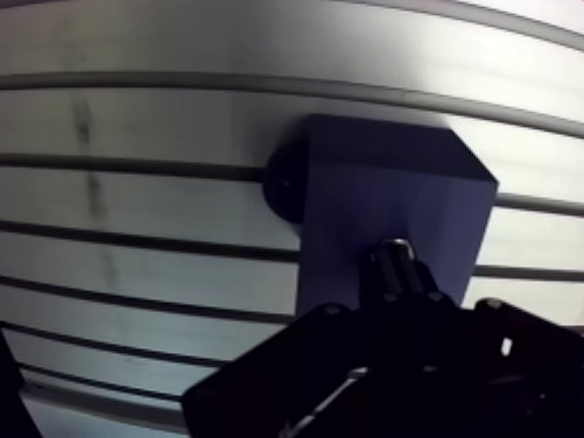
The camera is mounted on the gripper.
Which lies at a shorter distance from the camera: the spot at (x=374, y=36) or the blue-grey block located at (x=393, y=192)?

blue-grey block located at (x=393, y=192)

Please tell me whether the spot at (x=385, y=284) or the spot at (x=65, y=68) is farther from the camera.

spot at (x=65, y=68)

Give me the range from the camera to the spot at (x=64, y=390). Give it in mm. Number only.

349

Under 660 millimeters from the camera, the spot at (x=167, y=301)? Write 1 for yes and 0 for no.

1

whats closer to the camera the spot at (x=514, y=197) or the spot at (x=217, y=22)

spot at (x=217, y=22)

